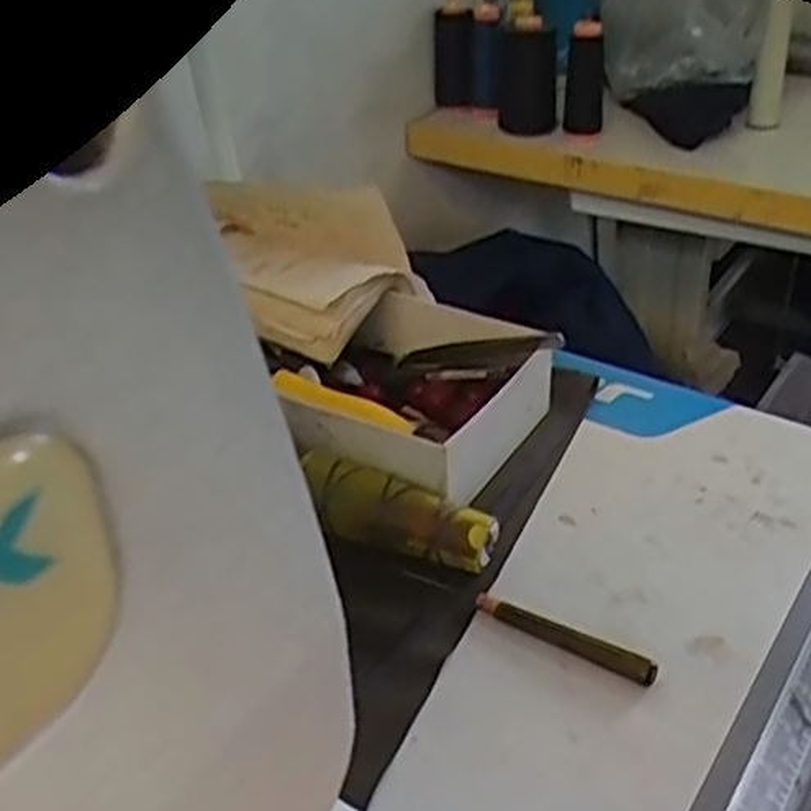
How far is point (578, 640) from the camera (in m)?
0.47
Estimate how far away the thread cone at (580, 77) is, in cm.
102.0
